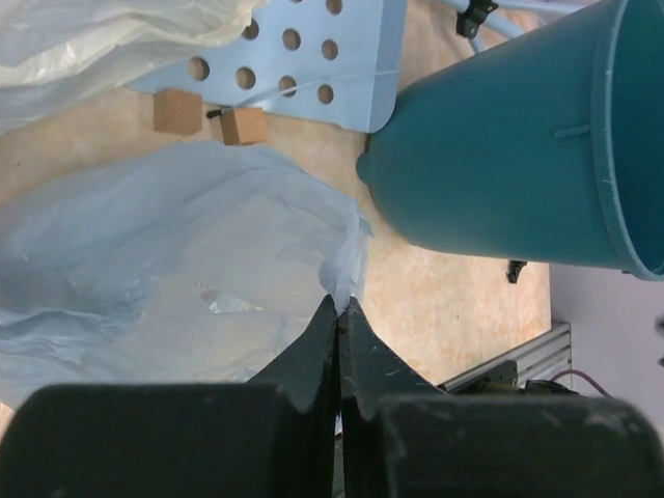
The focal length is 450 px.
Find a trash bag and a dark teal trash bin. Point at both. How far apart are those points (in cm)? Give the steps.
Trash bag: pixel (150, 274), depth: about 30.9 cm
Dark teal trash bin: pixel (529, 161), depth: about 34.1 cm
Difference in the image plane: about 28.8 cm
Depth difference = 34.1 - 30.9 = 3.2 cm
Distance = sqrt(difference in the image plane^2 + depth difference^2) = sqrt(28.8^2 + 3.2^2) = 29.0 cm
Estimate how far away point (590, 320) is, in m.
0.84
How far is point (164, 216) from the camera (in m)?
0.32
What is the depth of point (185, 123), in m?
0.36
